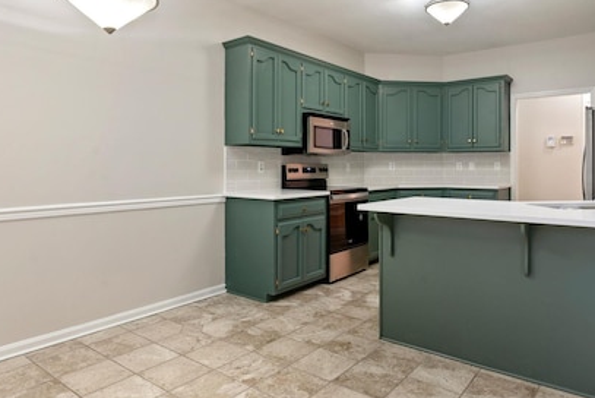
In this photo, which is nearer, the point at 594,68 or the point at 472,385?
the point at 472,385

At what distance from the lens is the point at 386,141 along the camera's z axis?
18.2 ft

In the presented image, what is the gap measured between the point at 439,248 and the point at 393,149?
3.14 metres

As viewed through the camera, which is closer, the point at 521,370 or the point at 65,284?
the point at 521,370

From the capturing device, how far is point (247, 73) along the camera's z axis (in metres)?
3.71

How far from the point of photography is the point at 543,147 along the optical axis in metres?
6.00

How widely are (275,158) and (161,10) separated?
5.74 ft

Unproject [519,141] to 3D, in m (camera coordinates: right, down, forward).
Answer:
(3.10, -0.82, 5.95)

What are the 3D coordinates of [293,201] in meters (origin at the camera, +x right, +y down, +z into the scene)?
(-0.04, 0.01, 3.80)

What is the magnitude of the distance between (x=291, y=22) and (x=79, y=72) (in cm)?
239

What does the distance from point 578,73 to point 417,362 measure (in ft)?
13.8

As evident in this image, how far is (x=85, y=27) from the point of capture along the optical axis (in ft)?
9.48

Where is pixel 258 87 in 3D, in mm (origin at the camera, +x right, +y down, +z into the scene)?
(-347, -995, 3776)

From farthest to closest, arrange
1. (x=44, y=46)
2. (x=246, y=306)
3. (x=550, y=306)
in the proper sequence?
(x=246, y=306)
(x=44, y=46)
(x=550, y=306)

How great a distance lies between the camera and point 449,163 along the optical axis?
233 inches

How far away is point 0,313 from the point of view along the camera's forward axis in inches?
106

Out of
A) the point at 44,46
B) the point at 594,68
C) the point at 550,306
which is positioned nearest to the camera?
the point at 550,306

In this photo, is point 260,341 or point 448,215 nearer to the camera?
point 448,215

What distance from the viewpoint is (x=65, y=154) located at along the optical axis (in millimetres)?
2879

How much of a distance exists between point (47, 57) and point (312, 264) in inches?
103

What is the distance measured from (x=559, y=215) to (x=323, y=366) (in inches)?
58.5

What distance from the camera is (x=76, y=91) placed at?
2893mm

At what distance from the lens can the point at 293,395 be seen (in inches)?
88.6
